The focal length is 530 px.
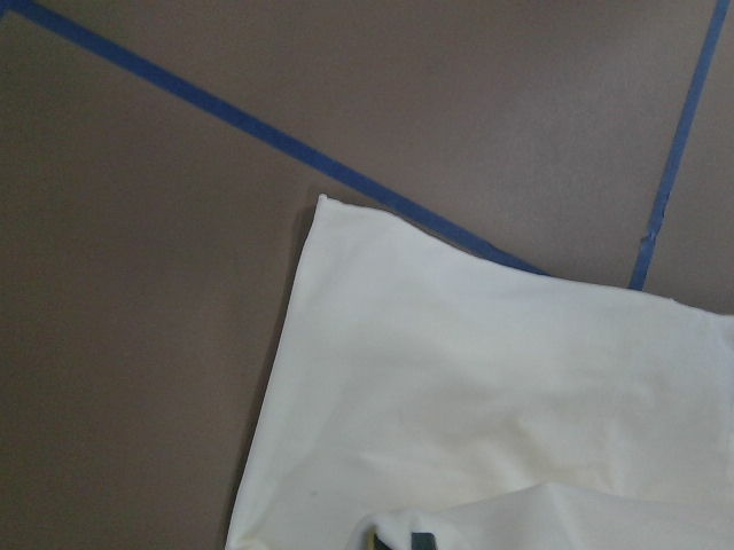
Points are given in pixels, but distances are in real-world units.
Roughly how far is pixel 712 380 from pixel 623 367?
6.7 cm

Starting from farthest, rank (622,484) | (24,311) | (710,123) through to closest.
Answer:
(710,123), (622,484), (24,311)

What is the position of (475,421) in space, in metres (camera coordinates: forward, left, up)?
(0.299, -0.060, -0.080)

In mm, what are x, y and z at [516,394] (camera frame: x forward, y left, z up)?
(305, -85, -67)

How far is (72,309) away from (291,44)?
189mm

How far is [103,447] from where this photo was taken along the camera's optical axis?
26.3 centimetres

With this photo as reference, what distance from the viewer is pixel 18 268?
26.5 centimetres

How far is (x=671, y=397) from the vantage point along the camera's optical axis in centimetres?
33.1

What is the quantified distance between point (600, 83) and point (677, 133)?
6.6cm

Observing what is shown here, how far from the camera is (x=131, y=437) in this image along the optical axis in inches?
10.49

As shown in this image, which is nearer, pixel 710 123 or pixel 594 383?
pixel 594 383

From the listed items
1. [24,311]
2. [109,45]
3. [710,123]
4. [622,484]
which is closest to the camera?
[24,311]

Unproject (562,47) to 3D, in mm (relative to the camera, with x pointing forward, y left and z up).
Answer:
(351, -129, 152)

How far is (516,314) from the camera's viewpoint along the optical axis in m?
0.311

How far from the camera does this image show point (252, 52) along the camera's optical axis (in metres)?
0.304

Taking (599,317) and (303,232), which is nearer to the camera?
(303,232)

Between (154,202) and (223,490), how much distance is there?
0.155m

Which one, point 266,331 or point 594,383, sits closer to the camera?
point 266,331

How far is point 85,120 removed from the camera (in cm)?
28.0

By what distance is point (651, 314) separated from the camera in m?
0.336

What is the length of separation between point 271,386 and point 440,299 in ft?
0.344

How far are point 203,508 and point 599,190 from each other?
0.299 meters

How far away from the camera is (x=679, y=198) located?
0.359m
